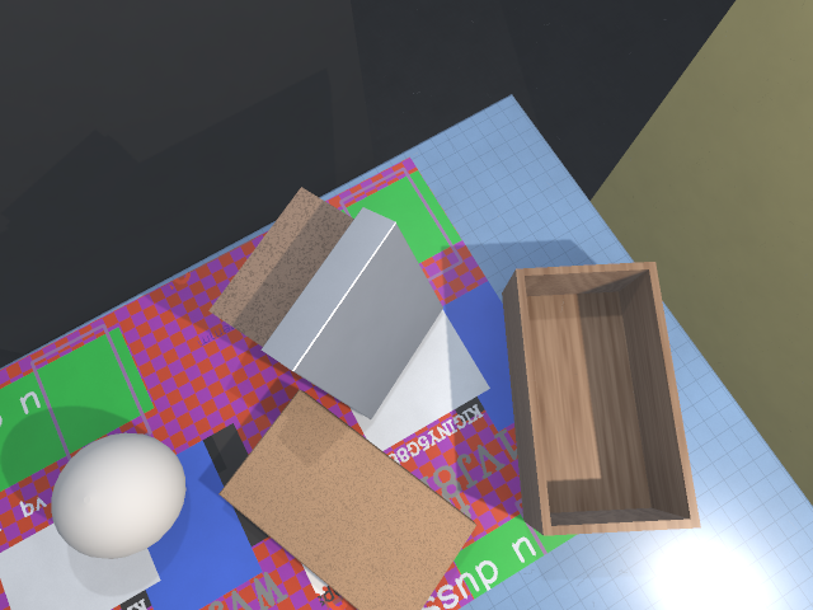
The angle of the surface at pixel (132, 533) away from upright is 38 deg.
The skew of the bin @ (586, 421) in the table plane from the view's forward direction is 1 deg.
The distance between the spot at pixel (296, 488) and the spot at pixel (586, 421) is 18.2cm.
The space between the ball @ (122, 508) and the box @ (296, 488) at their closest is 1.9cm.
